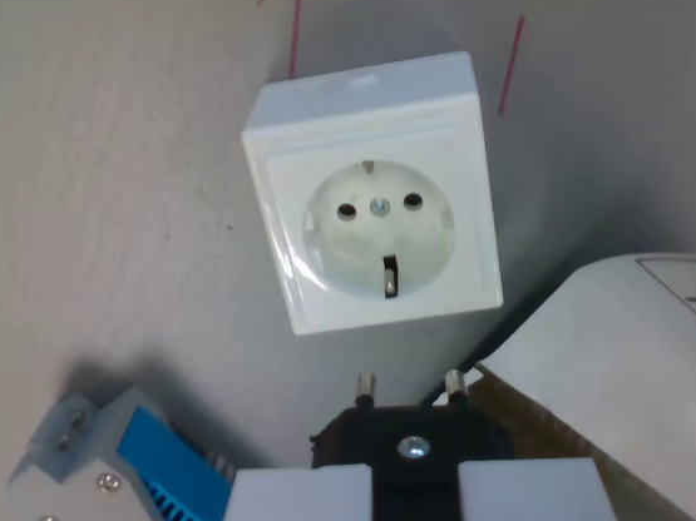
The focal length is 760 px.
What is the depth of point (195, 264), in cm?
25.9
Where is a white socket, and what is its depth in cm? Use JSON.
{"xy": [366, 158], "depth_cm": 18.8}
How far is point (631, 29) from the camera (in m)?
0.225
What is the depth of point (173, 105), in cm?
23.5
